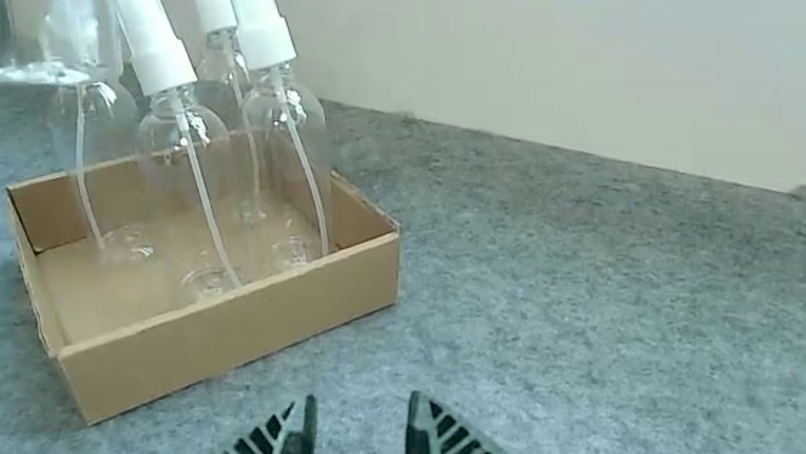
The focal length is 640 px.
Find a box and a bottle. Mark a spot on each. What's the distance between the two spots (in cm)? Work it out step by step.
Box: at (116, 367), depth ≈ 25.3 cm
Bottle: at (282, 115), depth ≈ 28.8 cm
Difference across the image ≈ 12.4 cm
Depth difference = 28.8 − 25.3 = 3.5 cm
Straight-line distance = √(difference across the image² + depth difference²) = √(12.4² + 3.5²) = 12.9 cm
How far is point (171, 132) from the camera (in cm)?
26.9
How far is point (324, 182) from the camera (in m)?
0.31
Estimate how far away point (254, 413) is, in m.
0.27
